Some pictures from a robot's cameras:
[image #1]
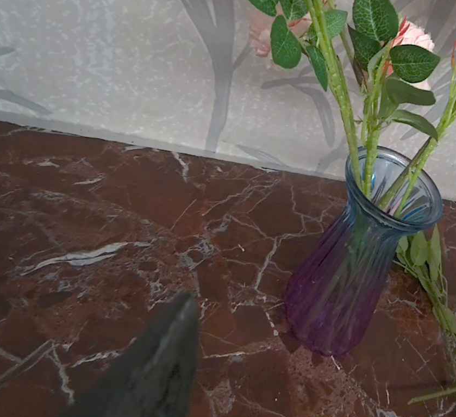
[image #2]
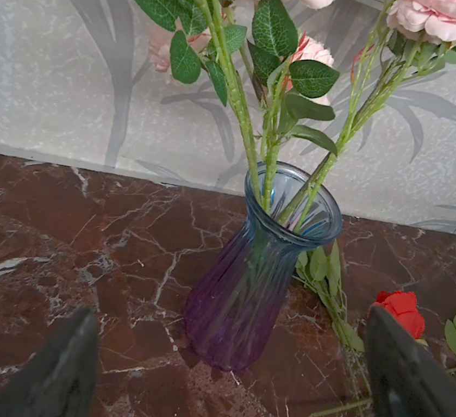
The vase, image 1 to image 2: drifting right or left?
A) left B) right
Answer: A
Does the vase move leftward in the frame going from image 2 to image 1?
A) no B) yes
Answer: A
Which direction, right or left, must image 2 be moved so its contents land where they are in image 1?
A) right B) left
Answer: A
